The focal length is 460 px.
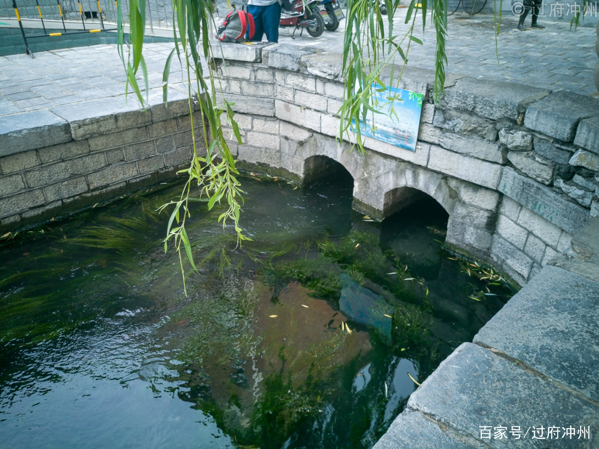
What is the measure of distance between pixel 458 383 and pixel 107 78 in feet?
22.1

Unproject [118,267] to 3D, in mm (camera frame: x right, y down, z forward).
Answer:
(-1930, 462, 4886)

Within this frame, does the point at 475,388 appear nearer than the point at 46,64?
Yes

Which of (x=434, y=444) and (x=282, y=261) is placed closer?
(x=434, y=444)

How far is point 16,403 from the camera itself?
11.2 feet

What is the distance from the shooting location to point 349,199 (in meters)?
6.29

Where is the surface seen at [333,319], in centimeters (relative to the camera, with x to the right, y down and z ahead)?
(32, 89, 431)

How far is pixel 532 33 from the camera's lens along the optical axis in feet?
25.2

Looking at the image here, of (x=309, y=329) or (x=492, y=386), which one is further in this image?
(x=309, y=329)

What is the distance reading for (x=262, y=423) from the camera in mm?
3281

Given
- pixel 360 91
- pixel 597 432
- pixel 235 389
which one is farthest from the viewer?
pixel 235 389

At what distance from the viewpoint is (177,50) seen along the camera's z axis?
148 centimetres

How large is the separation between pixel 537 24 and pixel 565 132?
19.2 feet

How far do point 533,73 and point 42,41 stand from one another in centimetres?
838

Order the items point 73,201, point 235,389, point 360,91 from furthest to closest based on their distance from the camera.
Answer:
point 73,201 → point 235,389 → point 360,91

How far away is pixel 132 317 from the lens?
4222 mm

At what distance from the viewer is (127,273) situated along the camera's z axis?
4.78m

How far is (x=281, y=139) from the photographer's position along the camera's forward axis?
6418 mm

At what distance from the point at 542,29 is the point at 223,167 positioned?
8.04 metres

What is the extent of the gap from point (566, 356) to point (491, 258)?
307 cm

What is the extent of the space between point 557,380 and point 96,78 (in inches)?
276

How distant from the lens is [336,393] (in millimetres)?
3526

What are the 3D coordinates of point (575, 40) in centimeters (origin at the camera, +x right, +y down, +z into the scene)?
(429, -287, 713)
